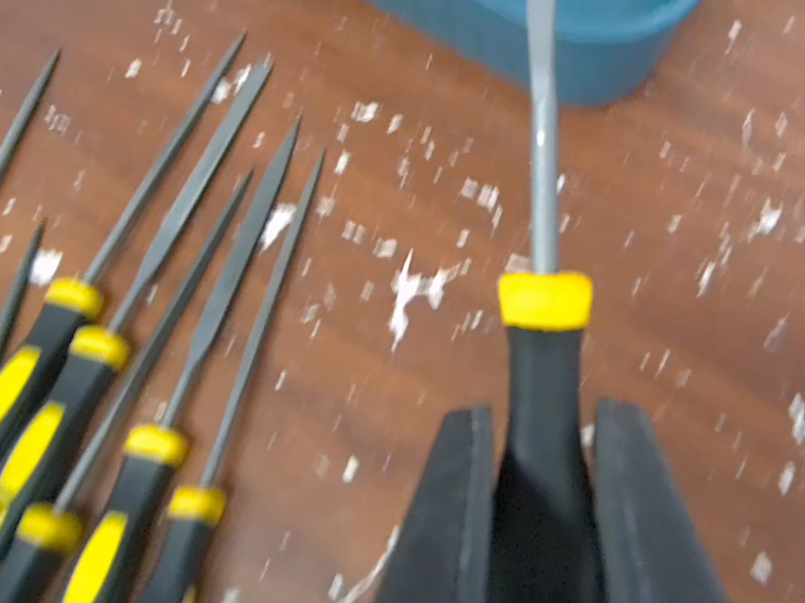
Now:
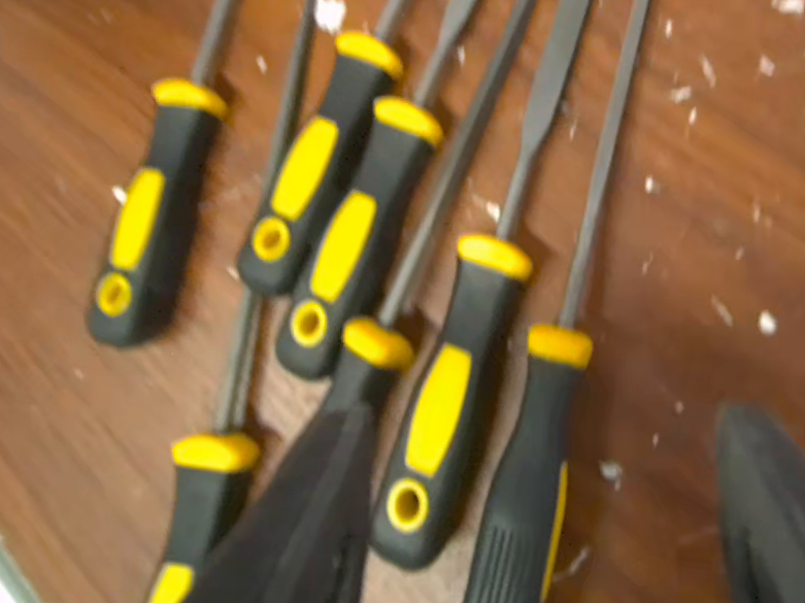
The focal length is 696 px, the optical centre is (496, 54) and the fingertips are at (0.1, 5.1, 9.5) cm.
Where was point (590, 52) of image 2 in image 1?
[248, 287]
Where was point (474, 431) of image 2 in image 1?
[120, 584]
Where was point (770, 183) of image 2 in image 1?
[362, 372]
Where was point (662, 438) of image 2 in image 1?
[271, 563]
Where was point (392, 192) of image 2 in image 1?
[78, 404]
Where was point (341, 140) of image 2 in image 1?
[40, 366]
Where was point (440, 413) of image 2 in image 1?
[94, 569]
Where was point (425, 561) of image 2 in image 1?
out of view
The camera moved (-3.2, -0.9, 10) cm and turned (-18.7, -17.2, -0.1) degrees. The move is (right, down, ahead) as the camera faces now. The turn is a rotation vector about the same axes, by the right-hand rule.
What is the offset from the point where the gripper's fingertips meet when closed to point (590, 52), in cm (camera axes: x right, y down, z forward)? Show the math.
Match in image 1: (248, 287)
Lens distortion: small
Corrected for the turn = (248, 287) rotated by (18.7, 17.2, 0.1) degrees = (475, 44)
Parallax in x = 475 - 590 = -115 px
Pixels from centre = 475 - 496 = -21 px
Depth = (focal length * move right - pixels from centre * move ahead) / parallax = (696 * (-3.2) - (-21) * 10) / (-115) = (-2227.2 - (-210)) / (-115) = -2017.2 / (-115) = 17.5 cm
Right of the camera = (x - centre x) * depth / focal length = (590 - 496) * 17.5 / 696 = 2.4 cm
Down from the camera = (y - centre y) * depth / focal length = (52 - 54) * 17.5 / 696 = -0.1 cm
Offset = (right, down, depth) - fingertips = (2.4, -0.1, 17.5) - (0.1, 5.1, 9.5) = (2.3, -5.2, 8.0) cm
Between the fingers? no
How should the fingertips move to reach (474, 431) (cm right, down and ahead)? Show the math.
Match in image 1: (120, 584)
Lens distortion: small, but non-square pixels can throw off triangulation
Depth: about 14.4 cm
Right of the camera: about -0.5 cm
Down from the camera: about 7.3 cm
Offset = (right, down, depth) - fingertips = (-0.5, 7.3, 14.4) - (0.1, 5.1, 9.5) = (-0.6, 2.2, 4.9) cm
Between the fingers? no
